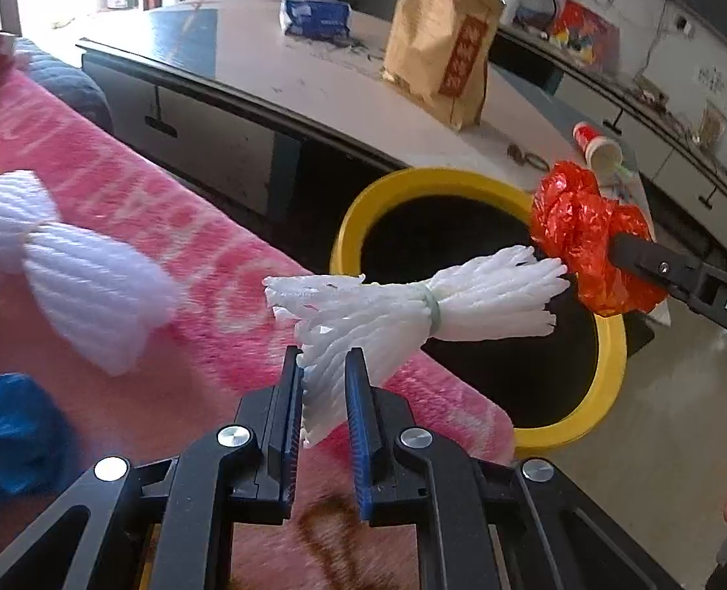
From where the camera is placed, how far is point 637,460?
0.89 m

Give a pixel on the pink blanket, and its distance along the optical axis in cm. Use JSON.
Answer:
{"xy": [172, 226], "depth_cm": 19.3}

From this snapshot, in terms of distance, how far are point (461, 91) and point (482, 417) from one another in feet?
1.82

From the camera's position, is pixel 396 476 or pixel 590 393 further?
pixel 590 393

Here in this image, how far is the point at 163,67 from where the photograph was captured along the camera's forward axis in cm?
56.6

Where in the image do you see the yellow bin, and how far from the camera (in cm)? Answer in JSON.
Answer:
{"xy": [610, 356], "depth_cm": 29.6}

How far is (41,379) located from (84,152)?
165 millimetres

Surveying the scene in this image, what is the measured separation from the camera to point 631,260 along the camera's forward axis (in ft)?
0.53

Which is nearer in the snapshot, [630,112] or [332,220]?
[332,220]

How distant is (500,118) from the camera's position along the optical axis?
69.5 centimetres

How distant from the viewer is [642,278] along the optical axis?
6.29 inches

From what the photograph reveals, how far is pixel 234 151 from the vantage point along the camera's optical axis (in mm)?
648

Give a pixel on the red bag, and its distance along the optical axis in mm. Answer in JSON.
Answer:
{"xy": [587, 233], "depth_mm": 193}

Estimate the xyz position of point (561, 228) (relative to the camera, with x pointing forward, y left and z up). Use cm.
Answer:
(20.4, -11.2, 3.5)

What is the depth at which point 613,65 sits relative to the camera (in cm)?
147.9

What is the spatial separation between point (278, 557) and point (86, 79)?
2.408ft

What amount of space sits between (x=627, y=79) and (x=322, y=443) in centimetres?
223.9

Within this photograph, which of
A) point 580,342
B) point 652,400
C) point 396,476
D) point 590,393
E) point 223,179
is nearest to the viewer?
point 396,476

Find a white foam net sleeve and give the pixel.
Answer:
[418,304]

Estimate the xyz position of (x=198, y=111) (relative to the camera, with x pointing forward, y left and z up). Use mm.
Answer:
(614, 292, 326)

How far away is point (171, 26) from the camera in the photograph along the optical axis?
0.69 meters
